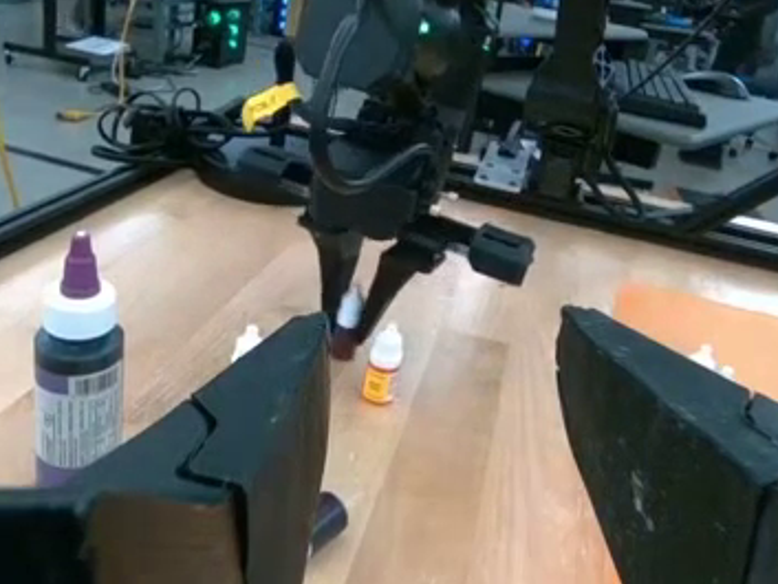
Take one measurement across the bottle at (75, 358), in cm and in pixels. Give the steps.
True span ≈ 3.2 cm
Endpoints: (36, 358), (122, 358)
Span in the image = 122 − 36 = 86 px
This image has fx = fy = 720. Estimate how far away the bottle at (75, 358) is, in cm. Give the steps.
Depth = focal length × true span ÷ span in the image = 720 × 3.2 ÷ 86 = 26.8 cm
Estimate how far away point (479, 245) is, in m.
0.386
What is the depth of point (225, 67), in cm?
489.3
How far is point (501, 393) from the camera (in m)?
0.434
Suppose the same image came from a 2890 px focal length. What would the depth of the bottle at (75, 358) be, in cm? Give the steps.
Depth = focal length × true span ÷ span in the image = 2890 × 3.2 ÷ 86 = 107.5 cm
